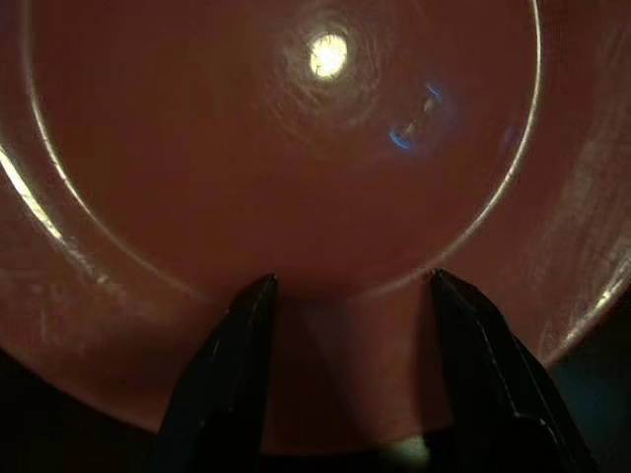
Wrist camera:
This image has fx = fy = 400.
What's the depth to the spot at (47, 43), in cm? 9.4 centimetres
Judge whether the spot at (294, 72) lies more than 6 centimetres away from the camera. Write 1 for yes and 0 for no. 1
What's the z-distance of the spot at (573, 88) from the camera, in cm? 10.1 centimetres
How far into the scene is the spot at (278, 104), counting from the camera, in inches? 4.0 inches
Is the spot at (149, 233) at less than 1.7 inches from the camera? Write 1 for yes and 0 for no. 0
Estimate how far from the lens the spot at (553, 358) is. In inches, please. 3.6 inches
